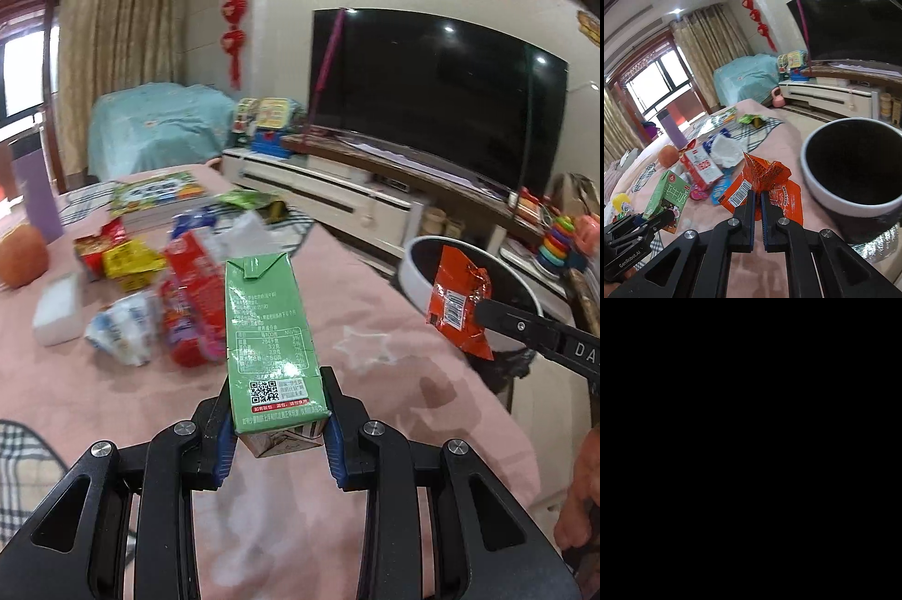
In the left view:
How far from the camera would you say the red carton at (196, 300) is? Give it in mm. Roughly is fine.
About 211 millimeters.
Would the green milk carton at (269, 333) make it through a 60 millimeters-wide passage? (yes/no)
Yes.
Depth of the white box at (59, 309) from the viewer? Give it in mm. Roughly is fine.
About 213 millimeters.
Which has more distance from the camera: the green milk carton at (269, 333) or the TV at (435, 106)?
The TV.
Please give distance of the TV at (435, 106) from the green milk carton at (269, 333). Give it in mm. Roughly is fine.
About 1307 millimeters.
